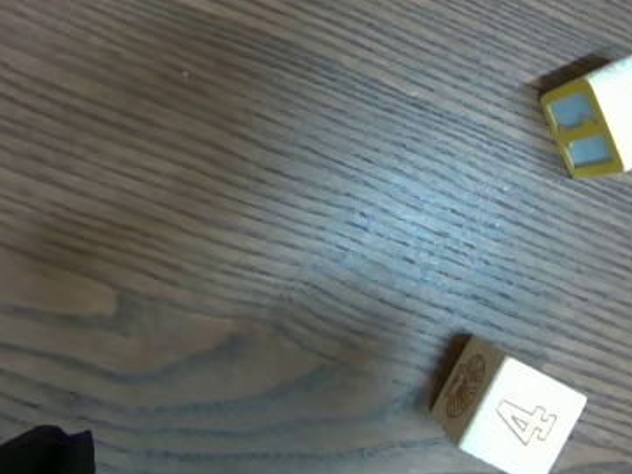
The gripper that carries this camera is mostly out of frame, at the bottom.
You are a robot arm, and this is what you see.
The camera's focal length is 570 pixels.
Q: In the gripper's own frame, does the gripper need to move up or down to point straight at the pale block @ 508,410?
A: down
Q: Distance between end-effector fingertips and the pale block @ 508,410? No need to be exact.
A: 8cm
